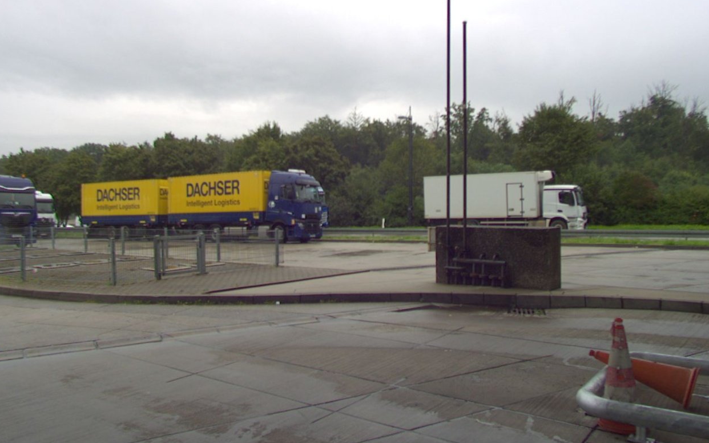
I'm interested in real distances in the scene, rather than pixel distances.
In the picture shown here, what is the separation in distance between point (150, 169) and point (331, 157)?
2050cm

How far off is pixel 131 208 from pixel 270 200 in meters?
11.6

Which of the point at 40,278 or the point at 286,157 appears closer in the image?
the point at 40,278

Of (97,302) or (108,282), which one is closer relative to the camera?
(97,302)

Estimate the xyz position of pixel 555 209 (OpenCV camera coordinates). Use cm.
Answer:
(1229, -76, 3565)

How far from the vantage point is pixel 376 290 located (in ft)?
33.5

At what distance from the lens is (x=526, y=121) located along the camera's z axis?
45408 millimetres

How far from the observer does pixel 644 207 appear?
1662 inches

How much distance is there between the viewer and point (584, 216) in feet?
115

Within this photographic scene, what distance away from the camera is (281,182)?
30767mm

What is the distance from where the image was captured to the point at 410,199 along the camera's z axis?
4459 centimetres

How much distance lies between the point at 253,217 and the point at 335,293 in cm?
2286

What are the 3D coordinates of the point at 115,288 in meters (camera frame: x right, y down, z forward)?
(-4.63, 1.26, 10.80)

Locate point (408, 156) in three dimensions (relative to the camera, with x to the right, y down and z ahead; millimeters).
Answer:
(4631, -5513, 49948)

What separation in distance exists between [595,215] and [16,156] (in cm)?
6934

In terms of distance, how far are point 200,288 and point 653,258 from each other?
48.7 feet

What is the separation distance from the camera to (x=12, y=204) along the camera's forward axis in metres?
28.7

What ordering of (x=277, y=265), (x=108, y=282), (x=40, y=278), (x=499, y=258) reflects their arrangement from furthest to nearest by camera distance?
(x=277, y=265)
(x=40, y=278)
(x=108, y=282)
(x=499, y=258)

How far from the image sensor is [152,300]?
31.7 feet

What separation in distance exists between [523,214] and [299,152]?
23.9 metres

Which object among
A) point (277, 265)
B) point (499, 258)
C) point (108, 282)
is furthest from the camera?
point (277, 265)

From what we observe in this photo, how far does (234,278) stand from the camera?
1192cm

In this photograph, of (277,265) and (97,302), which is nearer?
(97,302)
